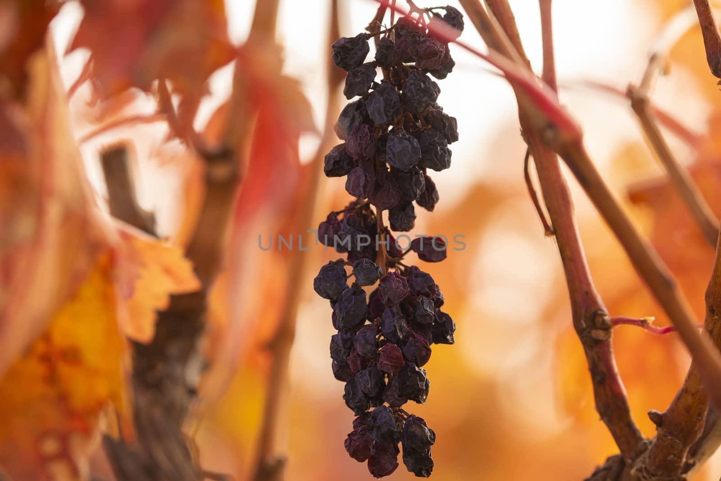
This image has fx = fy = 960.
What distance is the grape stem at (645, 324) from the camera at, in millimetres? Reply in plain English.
Estimated at 325 millimeters.
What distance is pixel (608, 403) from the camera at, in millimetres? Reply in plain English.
Estimated at 338 millimeters.
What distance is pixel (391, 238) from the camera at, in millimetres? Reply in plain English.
Estimated at 310 millimeters.
